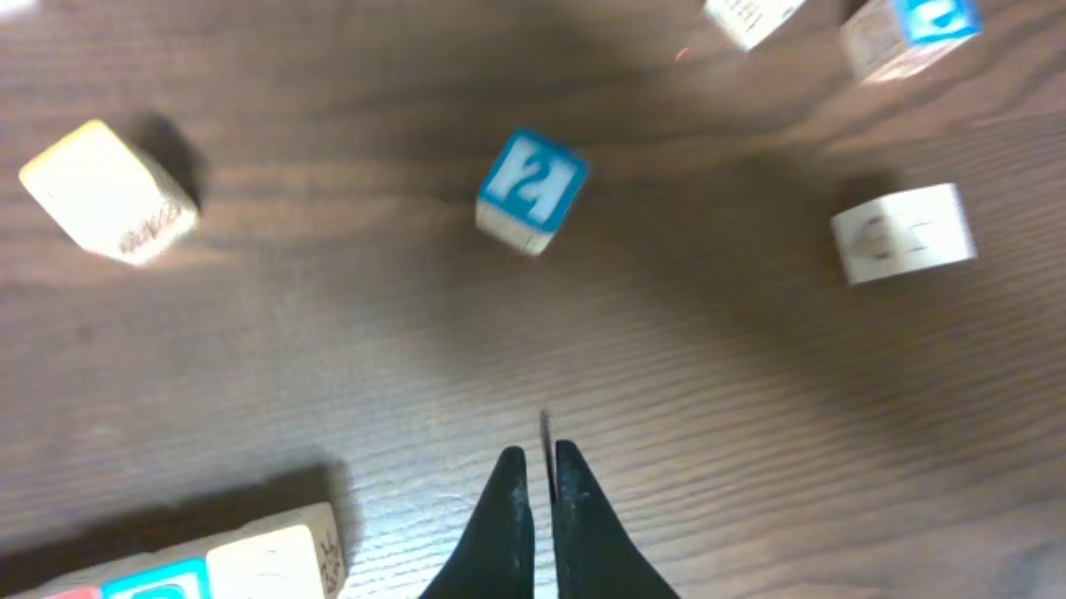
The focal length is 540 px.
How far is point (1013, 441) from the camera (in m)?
0.228
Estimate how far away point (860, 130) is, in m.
0.242
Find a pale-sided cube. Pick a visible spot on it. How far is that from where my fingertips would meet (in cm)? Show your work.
Where the fingertips would meet: pixel (526, 495), depth ≈ 9.5 cm
Pale-sided cube: pixel (105, 190), depth ≈ 17.0 cm
Ahead = object depth - fingertip depth = 17.0 - 9.5 = 7.5 cm
Right of the fingertips ≈ -13.4 cm
Down from the fingertips ≈ -6.9 cm
Distance = sqrt(ahead^2 + right^2 + down^2) = sqrt(7.5^2 + (-13.4)^2 + (-6.9)^2) = 16.8 cm
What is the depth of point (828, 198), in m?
0.235
